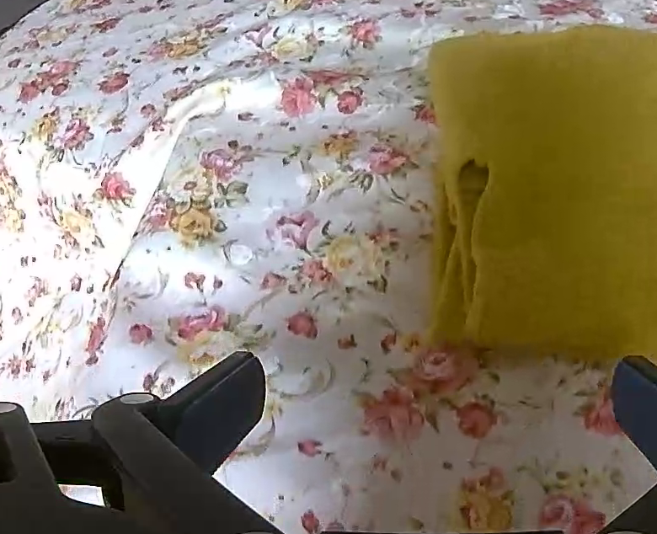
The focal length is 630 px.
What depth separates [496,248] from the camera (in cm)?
26.8

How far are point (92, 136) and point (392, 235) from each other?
252mm

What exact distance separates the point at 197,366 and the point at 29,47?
16.81 inches

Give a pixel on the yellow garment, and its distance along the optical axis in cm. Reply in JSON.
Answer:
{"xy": [640, 196], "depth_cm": 27.4}

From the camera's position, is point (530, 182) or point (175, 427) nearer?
point (175, 427)

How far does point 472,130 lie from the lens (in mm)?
311

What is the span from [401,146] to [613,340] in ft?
0.579

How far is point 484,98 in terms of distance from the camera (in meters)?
0.328

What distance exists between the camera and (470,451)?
0.235 meters

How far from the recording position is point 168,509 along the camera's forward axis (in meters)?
0.073

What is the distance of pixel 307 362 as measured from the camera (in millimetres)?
278

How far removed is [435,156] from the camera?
1.153 feet

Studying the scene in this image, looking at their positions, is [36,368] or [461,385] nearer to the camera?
[461,385]

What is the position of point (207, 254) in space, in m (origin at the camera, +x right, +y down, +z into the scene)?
(-0.063, -0.006, 0.326)

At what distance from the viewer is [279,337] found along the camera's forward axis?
0.947 ft

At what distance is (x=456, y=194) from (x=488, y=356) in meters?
0.084

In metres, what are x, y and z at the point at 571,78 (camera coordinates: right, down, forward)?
(0.138, -0.108, 0.332)
